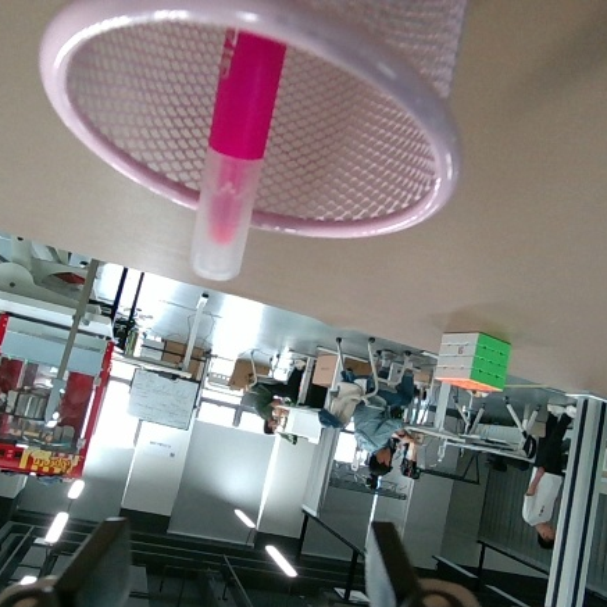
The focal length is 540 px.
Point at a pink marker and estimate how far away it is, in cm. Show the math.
Pixel: (253, 59)
Edges: (207, 151), (262, 161)
Size in pixels = √((262 − 207)² + (161 − 151)²) = 56 px
True size ≈ 1.4 cm
Depth = focal length × true size / size in pixels = 540 × 1.4 / 56 = 13.5 cm
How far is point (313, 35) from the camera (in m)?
0.076
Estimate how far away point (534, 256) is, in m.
0.374
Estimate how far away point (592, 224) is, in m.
0.309
